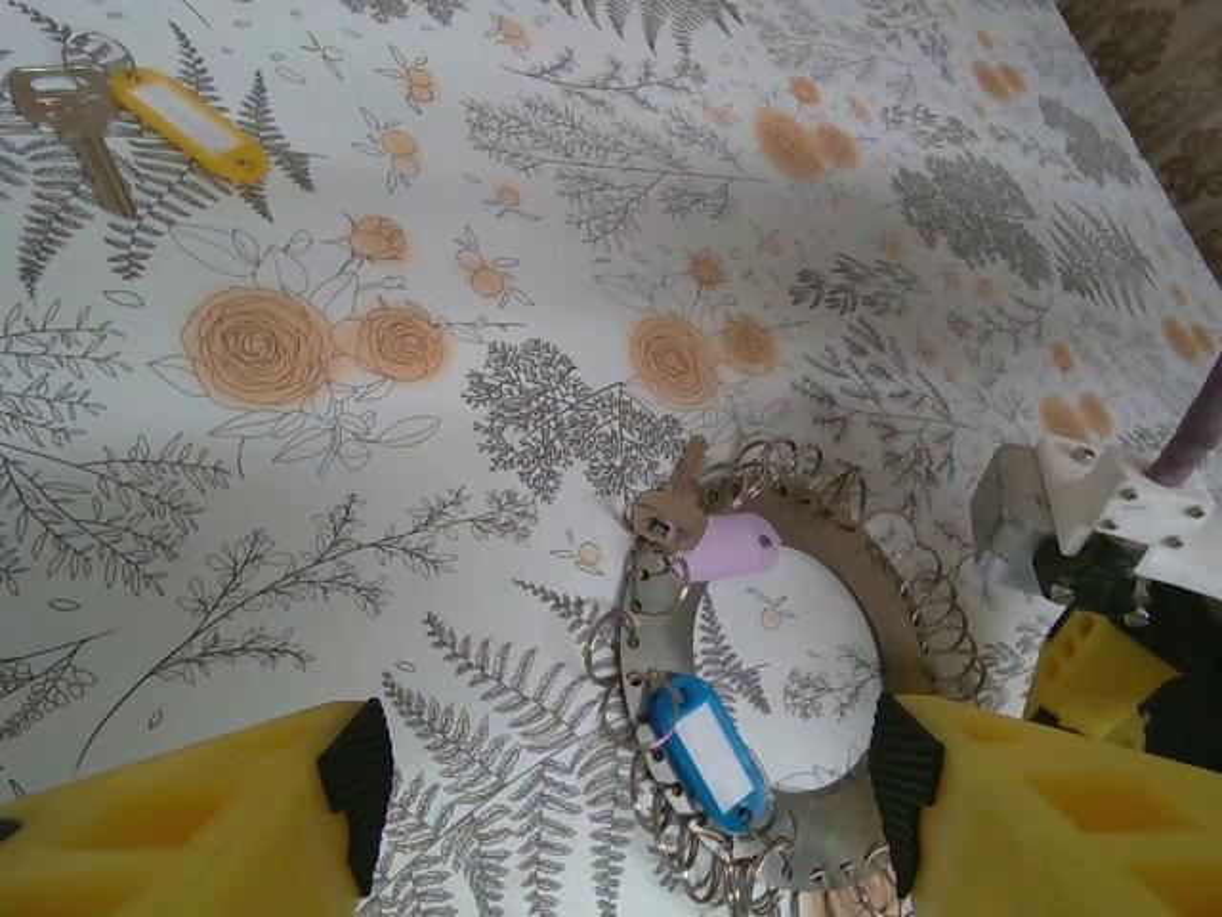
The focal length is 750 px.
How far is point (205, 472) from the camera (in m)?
0.20
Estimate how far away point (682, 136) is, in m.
0.35
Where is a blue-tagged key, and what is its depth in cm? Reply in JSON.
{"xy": [707, 747], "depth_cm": 22.4}
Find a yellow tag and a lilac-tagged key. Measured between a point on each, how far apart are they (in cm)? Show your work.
Yellow tag: pixel (180, 119), depth: about 22.7 cm
Lilac-tagged key: pixel (726, 549), depth: about 26.2 cm
Difference in the image plane: about 22.1 cm
Depth difference = 26.2 - 22.7 = 3.5 cm
Distance = sqrt(difference in the image plane^2 + depth difference^2) = sqrt(22.1^2 + 3.5^2) = 22.4 cm
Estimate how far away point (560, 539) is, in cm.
23.8
